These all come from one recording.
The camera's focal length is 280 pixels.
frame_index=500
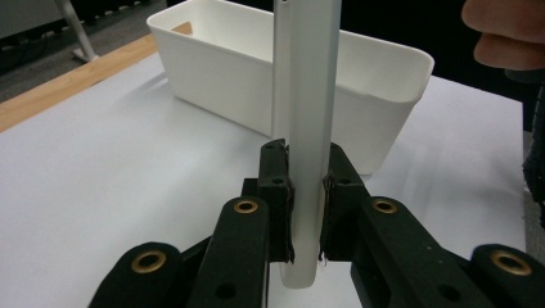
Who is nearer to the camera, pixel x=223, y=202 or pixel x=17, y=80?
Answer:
That would be pixel x=223, y=202.
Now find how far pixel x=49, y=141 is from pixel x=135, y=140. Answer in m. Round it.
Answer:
Roughly 0.09 meters.
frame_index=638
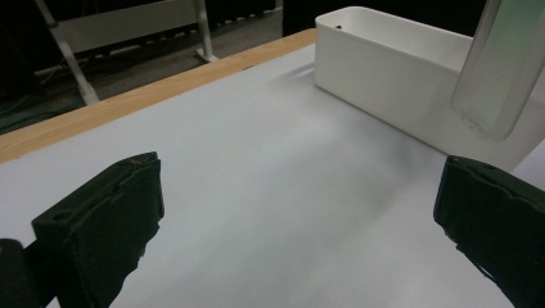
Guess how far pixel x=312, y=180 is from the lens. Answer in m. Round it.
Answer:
I'd say 0.29 meters.
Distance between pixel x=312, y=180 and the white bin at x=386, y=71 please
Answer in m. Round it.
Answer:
0.15 meters or so.
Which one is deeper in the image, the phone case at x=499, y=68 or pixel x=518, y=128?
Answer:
Probably pixel x=518, y=128.
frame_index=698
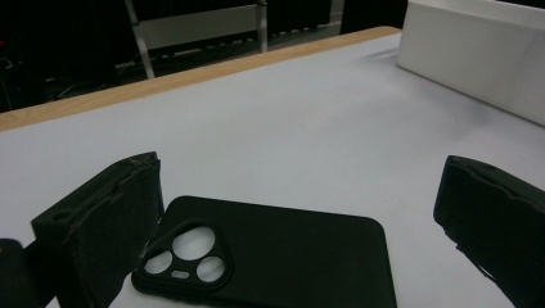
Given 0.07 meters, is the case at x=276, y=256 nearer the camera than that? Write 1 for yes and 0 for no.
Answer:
0
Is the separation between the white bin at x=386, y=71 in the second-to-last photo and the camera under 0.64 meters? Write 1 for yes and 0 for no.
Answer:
1
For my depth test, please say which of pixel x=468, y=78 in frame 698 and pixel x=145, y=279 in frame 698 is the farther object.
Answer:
I think pixel x=468, y=78 in frame 698.
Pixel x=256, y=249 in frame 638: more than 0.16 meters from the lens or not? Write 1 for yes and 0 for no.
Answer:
1
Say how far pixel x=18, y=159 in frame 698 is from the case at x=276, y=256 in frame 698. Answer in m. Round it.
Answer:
Best guess: 0.28 meters.
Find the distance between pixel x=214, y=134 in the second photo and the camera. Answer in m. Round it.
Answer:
0.34 meters, roughly.
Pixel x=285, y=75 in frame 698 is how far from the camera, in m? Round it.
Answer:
The camera is 0.42 meters from pixel x=285, y=75 in frame 698.
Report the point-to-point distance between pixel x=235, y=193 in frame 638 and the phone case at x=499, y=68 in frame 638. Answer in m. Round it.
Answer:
Around 0.22 meters, point to point.
